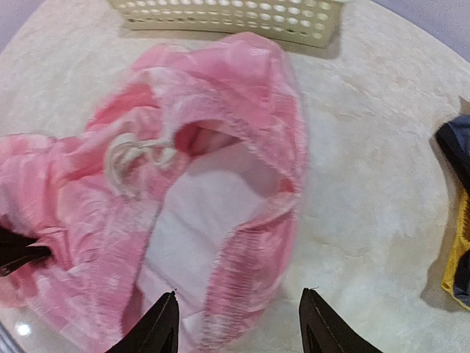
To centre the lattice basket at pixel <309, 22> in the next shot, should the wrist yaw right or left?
Right.
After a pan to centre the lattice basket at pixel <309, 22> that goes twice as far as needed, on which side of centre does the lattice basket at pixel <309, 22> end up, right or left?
Left.
